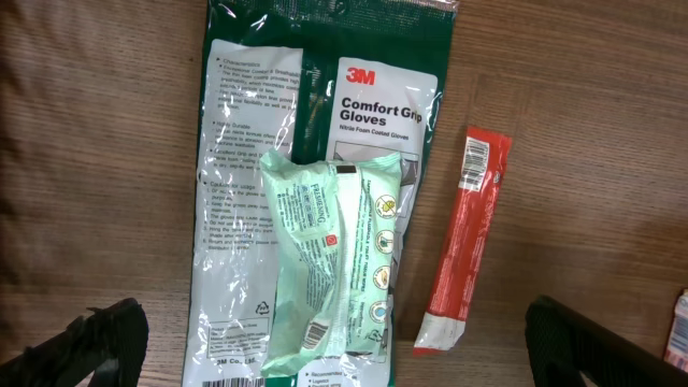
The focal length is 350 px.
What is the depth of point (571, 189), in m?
0.240
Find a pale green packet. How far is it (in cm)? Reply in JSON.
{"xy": [330, 197], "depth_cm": 18.0}
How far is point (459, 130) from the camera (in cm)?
22.5
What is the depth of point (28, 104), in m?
0.193
